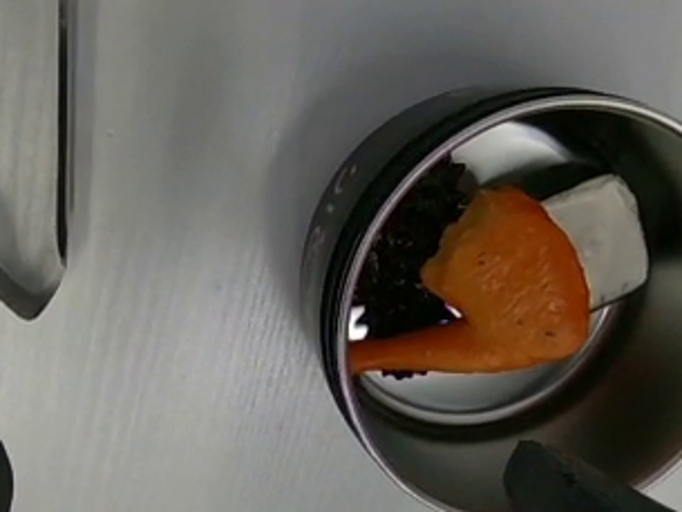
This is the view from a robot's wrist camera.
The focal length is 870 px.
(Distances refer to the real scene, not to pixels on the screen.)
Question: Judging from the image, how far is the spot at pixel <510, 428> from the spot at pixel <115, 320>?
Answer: 13 centimeters

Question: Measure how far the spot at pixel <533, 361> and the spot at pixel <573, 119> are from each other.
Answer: 7 centimeters

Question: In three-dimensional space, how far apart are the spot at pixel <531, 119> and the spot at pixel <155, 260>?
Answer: 12 centimeters

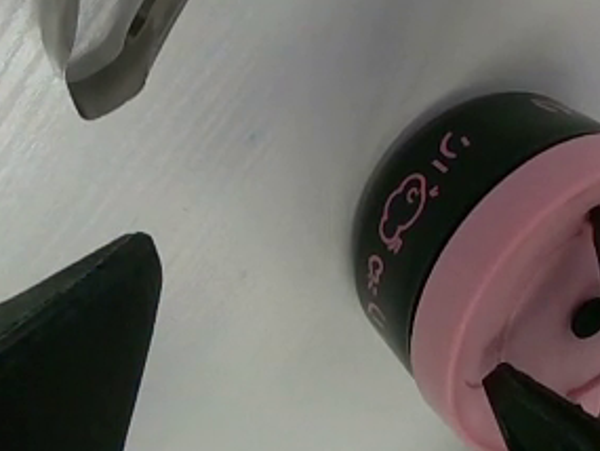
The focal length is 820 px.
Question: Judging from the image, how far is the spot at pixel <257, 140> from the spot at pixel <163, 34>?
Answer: 5 centimeters

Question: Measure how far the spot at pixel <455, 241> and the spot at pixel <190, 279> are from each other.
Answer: 9 centimeters

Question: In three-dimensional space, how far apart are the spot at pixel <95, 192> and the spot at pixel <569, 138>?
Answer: 15 centimeters

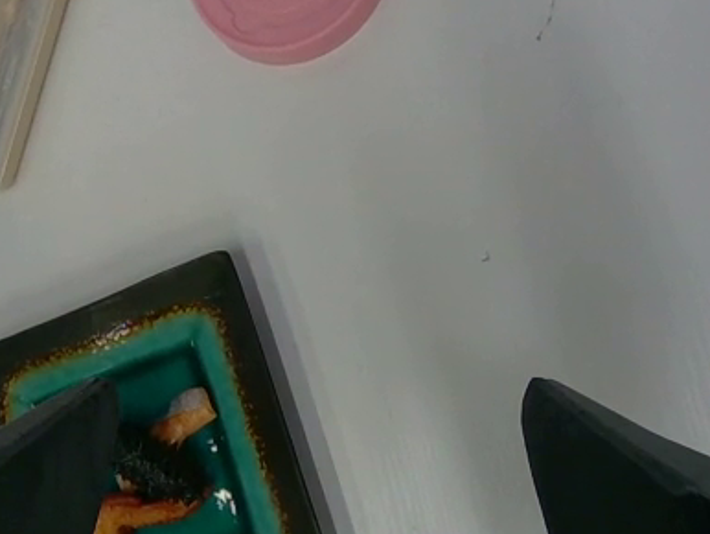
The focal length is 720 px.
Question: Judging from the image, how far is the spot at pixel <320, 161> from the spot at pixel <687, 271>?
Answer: 20 centimeters

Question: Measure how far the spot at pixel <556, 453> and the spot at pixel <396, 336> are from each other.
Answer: 27 centimeters

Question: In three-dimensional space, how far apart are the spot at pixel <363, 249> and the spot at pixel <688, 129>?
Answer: 18 centimeters

